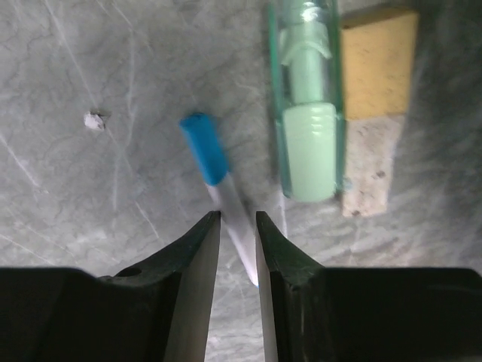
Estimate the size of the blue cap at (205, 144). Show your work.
Actual span ≈ 3.2 cm
Edges: (192, 114), (221, 179)
Span in pixels = √((221 - 192)² + (179 - 114)²) = 71 px
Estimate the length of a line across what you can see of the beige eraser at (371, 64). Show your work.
Actual span ≈ 2.2 cm
Edges: (343, 64), (412, 64)
Span in pixels = 412 - 343 = 69 px
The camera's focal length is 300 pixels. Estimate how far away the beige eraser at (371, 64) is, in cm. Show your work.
Depth = focal length × actual span / span in pixels = 300 × 2.2 / 69 = 9.6 cm
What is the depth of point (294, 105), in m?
0.11
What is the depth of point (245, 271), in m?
0.20
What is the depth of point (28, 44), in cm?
10.6
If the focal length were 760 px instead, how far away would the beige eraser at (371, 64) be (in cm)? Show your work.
Depth = focal length × actual span / span in pixels = 760 × 2.2 / 69 = 24.2 cm
